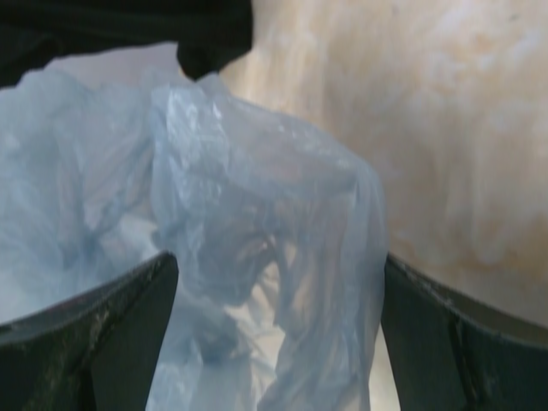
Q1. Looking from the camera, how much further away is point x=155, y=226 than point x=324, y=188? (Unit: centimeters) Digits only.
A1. 2.7

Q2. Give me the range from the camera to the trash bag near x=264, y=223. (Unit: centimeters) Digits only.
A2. 15.3

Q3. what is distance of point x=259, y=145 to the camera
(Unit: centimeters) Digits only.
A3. 15.6

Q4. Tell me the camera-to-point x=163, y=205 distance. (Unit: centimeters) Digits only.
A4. 16.7

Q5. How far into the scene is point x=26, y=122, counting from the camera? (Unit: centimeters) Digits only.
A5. 17.9

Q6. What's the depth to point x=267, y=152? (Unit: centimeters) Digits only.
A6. 15.5

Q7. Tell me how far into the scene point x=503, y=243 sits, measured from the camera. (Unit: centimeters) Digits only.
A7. 12.3

